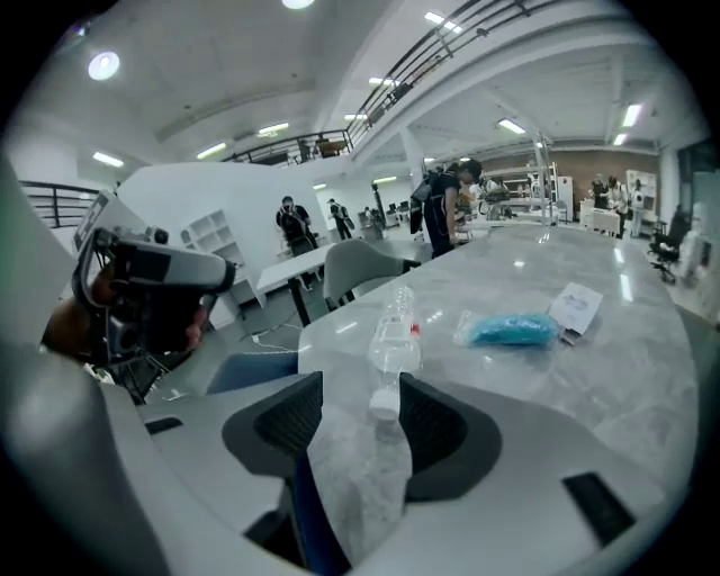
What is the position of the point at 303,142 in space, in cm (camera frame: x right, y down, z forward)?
(-160.8, -438.4, 386.5)

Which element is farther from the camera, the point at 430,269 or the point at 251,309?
the point at 251,309

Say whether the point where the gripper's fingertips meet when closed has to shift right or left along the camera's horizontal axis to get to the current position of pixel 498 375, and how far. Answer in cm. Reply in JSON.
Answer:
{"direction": "right", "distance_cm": 17.6}

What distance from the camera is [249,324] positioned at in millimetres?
2304

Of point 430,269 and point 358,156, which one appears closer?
point 430,269

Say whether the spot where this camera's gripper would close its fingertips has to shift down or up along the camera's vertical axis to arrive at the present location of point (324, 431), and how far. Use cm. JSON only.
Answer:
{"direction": "down", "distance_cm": 10.9}

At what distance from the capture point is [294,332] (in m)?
1.794

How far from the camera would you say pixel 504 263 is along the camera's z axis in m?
0.375

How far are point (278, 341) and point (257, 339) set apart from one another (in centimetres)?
36.6

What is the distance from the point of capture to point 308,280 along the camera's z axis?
3119 mm

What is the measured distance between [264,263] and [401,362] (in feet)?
10.888

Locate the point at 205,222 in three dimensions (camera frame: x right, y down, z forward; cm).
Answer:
(-264.8, -122.7, 222.8)

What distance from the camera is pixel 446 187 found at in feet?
4.344

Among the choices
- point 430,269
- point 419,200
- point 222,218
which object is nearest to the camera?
point 430,269

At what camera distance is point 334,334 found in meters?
0.337

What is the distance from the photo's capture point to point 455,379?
0.179 meters

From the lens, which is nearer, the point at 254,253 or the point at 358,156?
the point at 254,253

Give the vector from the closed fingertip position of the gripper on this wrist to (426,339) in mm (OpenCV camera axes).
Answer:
(115, 20, 148)

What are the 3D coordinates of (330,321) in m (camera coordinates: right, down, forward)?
(-0.065, 0.065, 0.387)

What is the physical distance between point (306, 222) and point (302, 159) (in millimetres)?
3302

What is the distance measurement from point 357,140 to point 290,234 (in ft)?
14.042

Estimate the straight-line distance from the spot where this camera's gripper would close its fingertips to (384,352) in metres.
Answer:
0.101

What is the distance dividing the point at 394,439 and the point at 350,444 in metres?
0.047

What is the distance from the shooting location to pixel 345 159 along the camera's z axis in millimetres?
4176

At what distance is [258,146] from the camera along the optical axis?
336.4cm

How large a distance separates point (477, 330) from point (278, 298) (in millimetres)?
3186

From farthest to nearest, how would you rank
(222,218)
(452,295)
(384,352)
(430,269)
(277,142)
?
(277,142) > (222,218) > (430,269) > (452,295) > (384,352)
